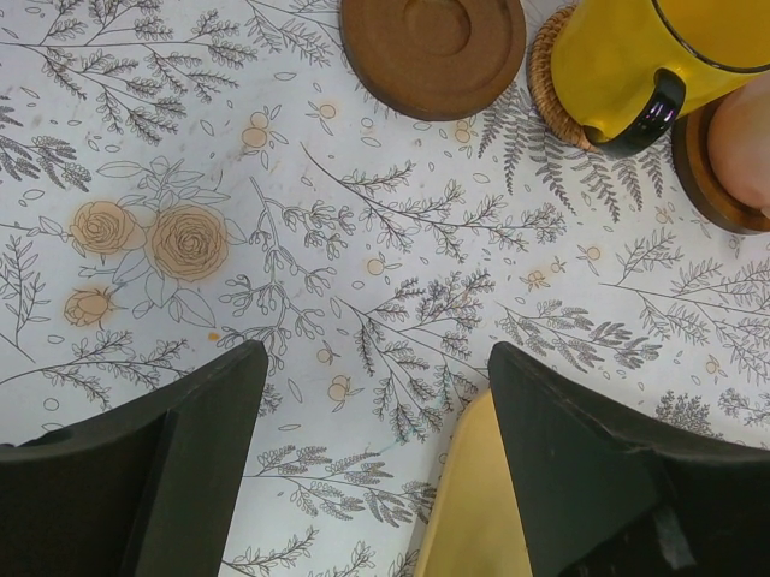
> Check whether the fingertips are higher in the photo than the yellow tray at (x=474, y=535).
Yes.
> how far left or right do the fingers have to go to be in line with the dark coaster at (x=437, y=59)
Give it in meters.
Lining my fingers up with the dark coaster at (x=437, y=59) takes a sideways move of 0.032 meters to the right.
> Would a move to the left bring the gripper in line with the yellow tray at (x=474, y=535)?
no
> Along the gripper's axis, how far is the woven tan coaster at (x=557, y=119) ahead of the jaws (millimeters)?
The woven tan coaster at (x=557, y=119) lies ahead of the gripper tips, along the gripper axis, by 175 millimeters.
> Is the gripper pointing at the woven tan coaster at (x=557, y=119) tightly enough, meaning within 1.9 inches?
no
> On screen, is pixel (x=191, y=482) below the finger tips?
Yes.
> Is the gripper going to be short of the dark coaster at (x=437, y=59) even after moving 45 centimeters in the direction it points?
no
